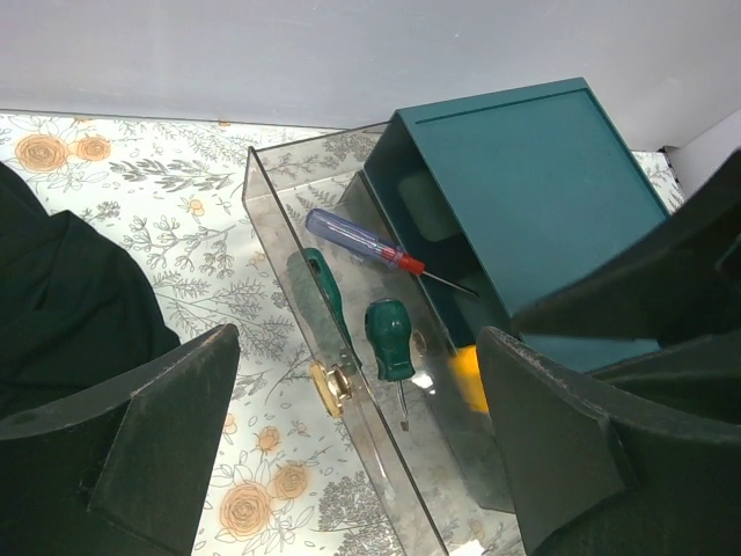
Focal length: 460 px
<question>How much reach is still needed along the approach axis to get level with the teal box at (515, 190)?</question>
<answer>206 millimetres</answer>
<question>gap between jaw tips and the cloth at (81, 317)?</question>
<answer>271 millimetres</answer>
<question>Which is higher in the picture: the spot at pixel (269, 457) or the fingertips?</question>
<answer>the fingertips</answer>
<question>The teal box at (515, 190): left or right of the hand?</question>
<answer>right</answer>
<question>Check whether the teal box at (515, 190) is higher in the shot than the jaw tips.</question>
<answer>yes</answer>
